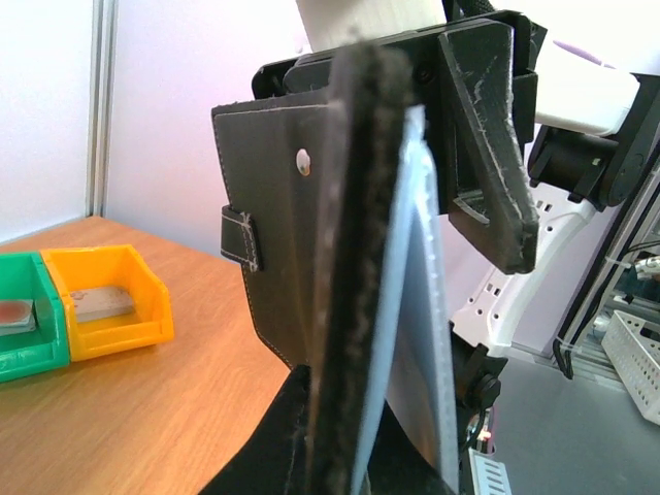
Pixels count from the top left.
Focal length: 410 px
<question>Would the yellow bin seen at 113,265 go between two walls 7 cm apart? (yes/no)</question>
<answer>No.</answer>
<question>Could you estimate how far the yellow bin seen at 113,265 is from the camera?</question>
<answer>60.6 cm.</answer>
